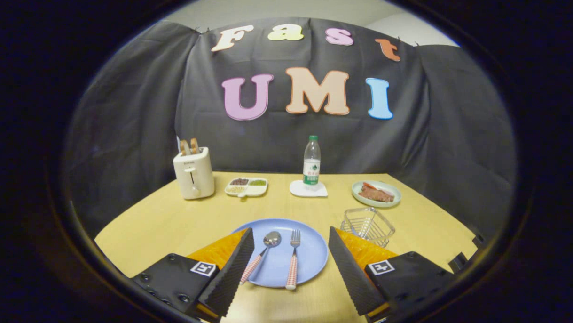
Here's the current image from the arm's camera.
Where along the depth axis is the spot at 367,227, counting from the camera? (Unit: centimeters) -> ~30.9 cm.
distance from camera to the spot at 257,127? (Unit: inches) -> ~29.9 in.
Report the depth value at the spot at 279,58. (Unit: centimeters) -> ~66.2 cm.
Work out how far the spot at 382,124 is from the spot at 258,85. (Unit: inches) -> ~28.0 in.
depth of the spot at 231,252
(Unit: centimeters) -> ~9.0 cm.
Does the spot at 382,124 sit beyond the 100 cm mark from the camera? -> No.
